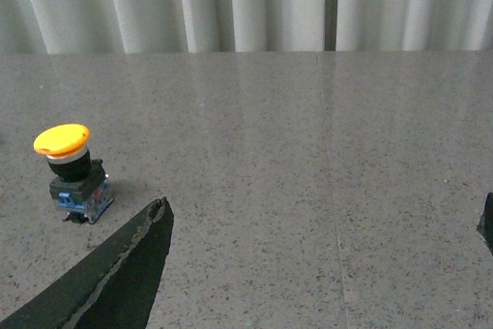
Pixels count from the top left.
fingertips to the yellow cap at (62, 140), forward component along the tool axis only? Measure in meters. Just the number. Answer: 0.164
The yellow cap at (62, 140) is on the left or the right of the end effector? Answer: left
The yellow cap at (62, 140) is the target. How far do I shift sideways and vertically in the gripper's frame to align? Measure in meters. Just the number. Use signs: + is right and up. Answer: [-0.175, -0.086]
